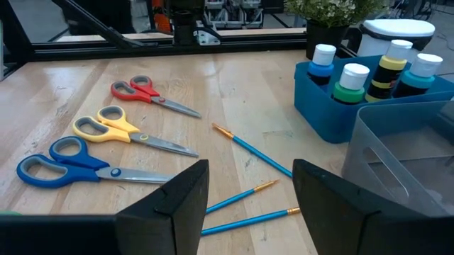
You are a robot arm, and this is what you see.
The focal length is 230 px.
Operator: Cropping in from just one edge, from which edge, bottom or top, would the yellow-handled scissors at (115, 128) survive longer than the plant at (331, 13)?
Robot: Top
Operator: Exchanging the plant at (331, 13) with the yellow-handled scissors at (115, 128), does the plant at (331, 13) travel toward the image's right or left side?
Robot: Left
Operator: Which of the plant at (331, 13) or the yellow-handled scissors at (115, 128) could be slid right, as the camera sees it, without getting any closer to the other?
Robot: The plant
